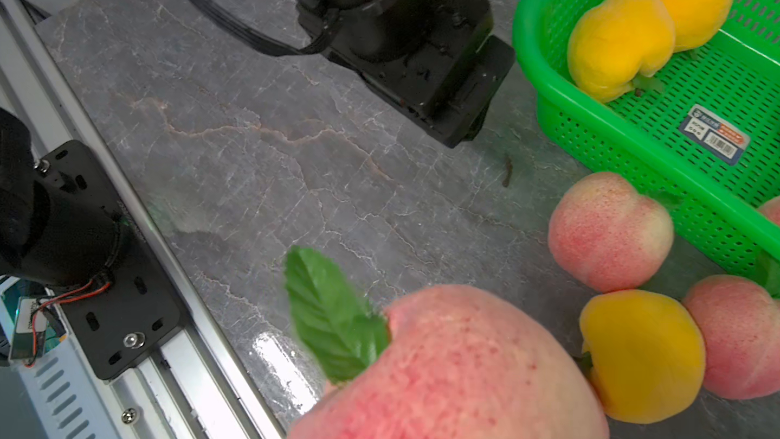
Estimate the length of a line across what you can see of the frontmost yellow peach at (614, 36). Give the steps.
Real size ~ 6.1 cm
Endpoints: (594, 7), (640, 75)
Size in the image = sqrt((640 - 594)**2 + (75 - 7)**2) = 82 px
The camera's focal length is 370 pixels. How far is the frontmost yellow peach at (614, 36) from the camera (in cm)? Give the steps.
Distance from the camera = focal length * real size / size in the image = 370 * 6.1 / 82 = 27.5 cm
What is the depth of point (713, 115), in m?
0.333
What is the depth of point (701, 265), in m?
0.301
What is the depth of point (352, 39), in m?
0.178
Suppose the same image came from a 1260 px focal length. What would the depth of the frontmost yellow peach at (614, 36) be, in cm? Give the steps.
Distance from the camera = focal length * real size / size in the image = 1260 * 6.1 / 82 = 93.7 cm
